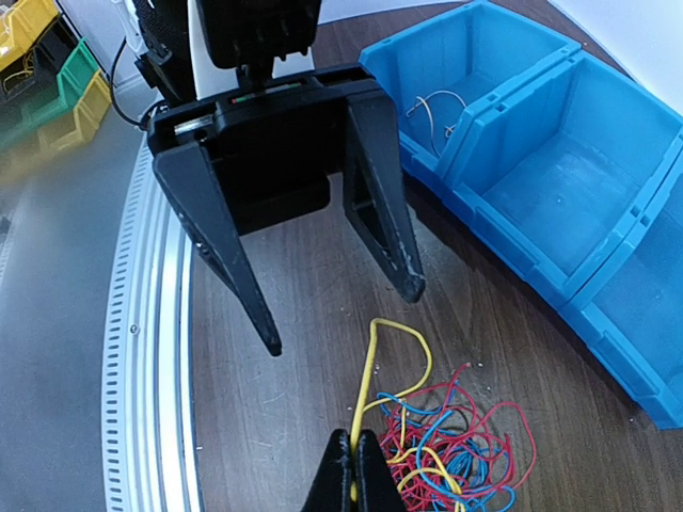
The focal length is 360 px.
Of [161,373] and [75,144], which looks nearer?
[161,373]

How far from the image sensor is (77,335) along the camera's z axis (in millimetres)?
371

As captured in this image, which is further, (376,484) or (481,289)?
(481,289)

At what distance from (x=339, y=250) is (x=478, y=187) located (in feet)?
0.505

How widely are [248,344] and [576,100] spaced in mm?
455

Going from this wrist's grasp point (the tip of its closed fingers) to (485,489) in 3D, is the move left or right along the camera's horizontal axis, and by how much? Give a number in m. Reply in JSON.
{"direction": "right", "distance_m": 0.109}

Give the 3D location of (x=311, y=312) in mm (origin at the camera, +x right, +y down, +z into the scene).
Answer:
(-34, 55, 340)

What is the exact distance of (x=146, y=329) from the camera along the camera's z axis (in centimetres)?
36.0

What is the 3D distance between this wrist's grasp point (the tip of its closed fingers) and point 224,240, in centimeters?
7.4

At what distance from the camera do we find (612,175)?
346 millimetres

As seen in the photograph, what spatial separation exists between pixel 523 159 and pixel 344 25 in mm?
439

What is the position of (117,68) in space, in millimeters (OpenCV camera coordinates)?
(-507, -410, 621)

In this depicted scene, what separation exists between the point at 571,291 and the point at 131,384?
435mm

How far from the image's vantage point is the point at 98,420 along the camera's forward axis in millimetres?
315

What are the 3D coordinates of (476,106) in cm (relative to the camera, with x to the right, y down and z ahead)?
(10.9, -12.4, 27.4)

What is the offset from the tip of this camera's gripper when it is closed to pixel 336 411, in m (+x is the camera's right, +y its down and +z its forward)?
(-0.010, 0.081, 0.201)

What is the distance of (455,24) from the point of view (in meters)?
0.369

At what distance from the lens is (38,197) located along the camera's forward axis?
0.533 m

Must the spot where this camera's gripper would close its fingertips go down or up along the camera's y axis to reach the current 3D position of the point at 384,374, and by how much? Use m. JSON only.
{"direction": "down", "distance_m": 0.051}

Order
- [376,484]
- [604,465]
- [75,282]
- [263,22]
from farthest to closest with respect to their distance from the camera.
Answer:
[75,282]
[604,465]
[263,22]
[376,484]

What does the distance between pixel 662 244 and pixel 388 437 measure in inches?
13.91

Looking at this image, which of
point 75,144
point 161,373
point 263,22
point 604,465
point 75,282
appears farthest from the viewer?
point 75,144

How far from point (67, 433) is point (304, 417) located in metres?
0.312

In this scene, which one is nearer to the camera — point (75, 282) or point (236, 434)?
point (236, 434)

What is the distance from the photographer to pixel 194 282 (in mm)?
379

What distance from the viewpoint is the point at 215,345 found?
340 millimetres

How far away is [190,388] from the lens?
322 millimetres
